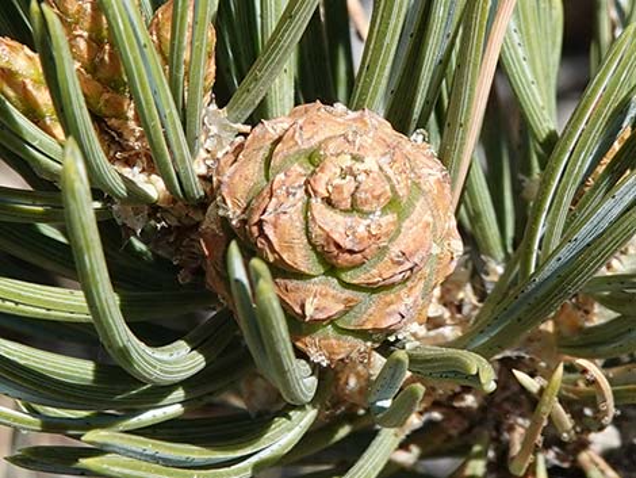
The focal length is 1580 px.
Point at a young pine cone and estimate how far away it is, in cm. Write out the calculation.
Location: (337, 225)
Edges: (248, 138), (424, 309)
Size in the image = sqrt((424 - 248)**2 + (309 - 138)**2) = 245 px
Actual size ~ 1.5 cm
Distance = focal length * actual size / size in the image = 1580 * 1.5 / 245 = 9.7 cm
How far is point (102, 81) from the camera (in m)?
0.099
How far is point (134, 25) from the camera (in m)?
0.088
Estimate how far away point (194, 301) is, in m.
0.112
